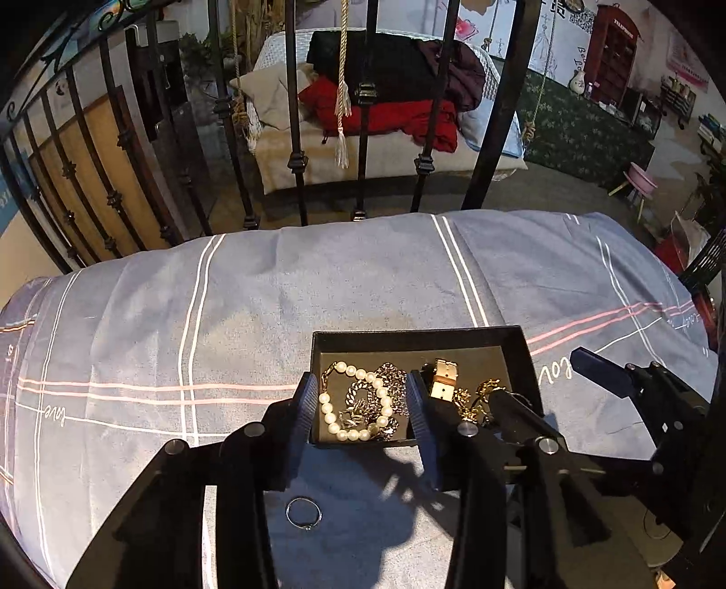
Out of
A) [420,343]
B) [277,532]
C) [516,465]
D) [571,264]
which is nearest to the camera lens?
[516,465]

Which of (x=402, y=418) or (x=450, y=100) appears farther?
(x=450, y=100)

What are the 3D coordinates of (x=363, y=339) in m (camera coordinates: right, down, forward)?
(0.001, 0.029, 0.238)

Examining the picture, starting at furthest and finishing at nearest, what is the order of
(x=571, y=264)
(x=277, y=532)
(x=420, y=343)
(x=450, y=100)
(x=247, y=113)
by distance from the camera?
(x=450, y=100) → (x=247, y=113) → (x=571, y=264) → (x=420, y=343) → (x=277, y=532)

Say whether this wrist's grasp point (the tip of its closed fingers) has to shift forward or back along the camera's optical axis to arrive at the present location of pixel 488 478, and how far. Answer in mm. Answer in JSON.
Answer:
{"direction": "back", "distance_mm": 73}

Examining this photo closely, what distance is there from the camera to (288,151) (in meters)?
0.806

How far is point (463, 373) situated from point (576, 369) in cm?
11.8

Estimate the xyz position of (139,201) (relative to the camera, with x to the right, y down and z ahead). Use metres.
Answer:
(-0.490, -0.227, 0.433)

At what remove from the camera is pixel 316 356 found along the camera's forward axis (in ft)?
0.777

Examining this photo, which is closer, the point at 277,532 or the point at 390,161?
the point at 277,532

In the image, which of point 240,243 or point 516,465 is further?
point 240,243

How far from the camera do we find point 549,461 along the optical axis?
0.060m

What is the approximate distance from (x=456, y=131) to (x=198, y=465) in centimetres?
113.5

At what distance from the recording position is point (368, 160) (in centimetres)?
85.6

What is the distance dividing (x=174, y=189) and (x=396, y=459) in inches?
42.09

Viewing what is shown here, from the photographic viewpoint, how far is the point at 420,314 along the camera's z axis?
0.930ft

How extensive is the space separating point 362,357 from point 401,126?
0.901 m

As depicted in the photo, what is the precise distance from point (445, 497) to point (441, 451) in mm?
166

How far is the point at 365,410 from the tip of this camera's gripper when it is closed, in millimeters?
113

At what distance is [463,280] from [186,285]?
0.327 meters

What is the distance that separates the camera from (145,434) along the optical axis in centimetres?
18.7

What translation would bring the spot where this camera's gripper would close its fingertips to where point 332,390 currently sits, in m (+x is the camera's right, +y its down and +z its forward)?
(-0.026, 0.041, 0.110)

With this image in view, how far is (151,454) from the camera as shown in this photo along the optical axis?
0.582 ft

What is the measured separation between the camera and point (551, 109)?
122.3cm

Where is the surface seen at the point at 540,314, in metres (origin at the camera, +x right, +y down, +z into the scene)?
(0.209, 0.011, 0.280)

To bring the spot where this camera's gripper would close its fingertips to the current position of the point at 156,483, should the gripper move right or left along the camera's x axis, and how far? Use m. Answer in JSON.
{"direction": "left", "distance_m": 0.059}

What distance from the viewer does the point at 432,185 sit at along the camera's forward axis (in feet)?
3.830
